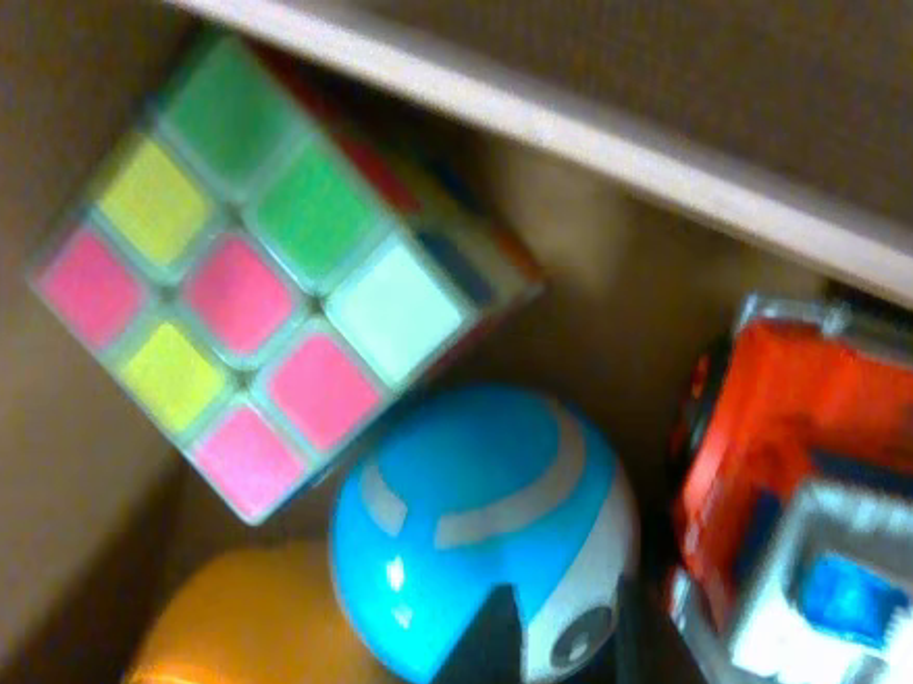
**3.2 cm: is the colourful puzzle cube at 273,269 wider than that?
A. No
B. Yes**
B. Yes

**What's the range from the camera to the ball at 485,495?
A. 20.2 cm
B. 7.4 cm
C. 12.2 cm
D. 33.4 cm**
C. 12.2 cm

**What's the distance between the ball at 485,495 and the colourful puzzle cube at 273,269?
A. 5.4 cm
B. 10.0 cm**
A. 5.4 cm

